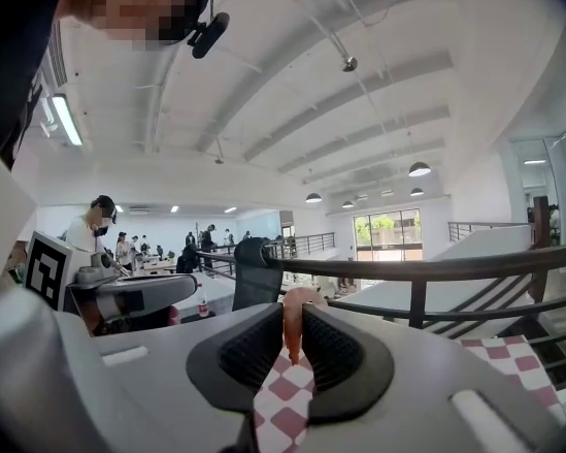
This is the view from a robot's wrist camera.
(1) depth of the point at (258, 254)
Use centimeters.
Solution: 83.8 cm
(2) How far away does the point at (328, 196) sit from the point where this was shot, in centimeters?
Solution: 584.6 cm
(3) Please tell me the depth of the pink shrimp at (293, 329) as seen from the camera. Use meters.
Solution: 0.098 m
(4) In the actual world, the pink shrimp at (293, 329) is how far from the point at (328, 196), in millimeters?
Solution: 6135 mm
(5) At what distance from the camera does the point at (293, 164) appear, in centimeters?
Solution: 492.1 cm
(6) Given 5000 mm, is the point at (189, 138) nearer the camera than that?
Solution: Yes
